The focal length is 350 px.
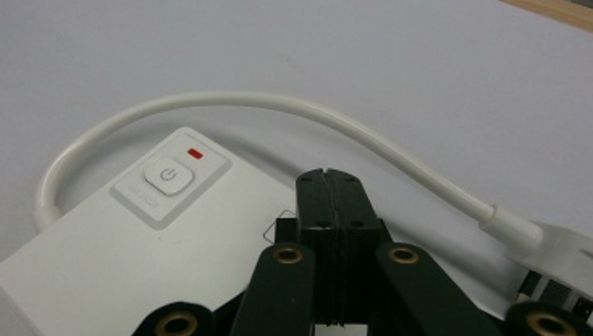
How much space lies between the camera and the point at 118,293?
0.105 m

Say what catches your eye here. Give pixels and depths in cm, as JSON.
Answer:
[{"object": "red light", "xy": [193, 152], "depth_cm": 13.8}, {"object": "white plug", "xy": [584, 262], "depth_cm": 10.5}]

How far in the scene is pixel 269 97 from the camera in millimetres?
149

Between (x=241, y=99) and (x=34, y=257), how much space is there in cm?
9.5

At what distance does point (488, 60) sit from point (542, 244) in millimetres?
157

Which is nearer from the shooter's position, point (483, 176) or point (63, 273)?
point (63, 273)

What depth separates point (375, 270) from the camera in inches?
2.80

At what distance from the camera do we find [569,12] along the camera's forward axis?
316 mm

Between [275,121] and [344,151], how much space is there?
0.041 meters

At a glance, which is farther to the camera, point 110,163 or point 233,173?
point 110,163

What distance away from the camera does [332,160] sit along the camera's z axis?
6.78 inches

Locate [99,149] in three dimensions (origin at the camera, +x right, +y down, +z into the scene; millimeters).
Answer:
(-97, -9, 172)

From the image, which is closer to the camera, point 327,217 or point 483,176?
point 327,217

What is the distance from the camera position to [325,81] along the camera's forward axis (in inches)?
8.31

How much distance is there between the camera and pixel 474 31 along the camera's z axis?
253mm

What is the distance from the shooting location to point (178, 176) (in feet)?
0.428

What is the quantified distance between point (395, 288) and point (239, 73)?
0.179 meters

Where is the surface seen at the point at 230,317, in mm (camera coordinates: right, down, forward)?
(-12, 27, 62)
